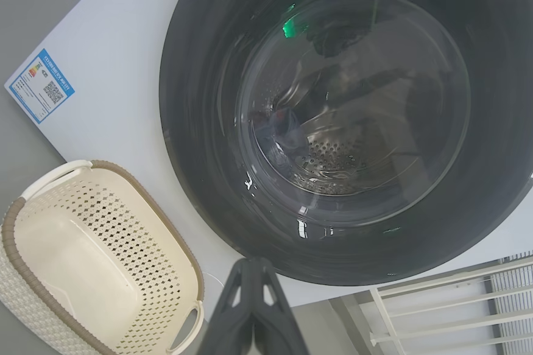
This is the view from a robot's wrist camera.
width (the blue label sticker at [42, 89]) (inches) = 2.8
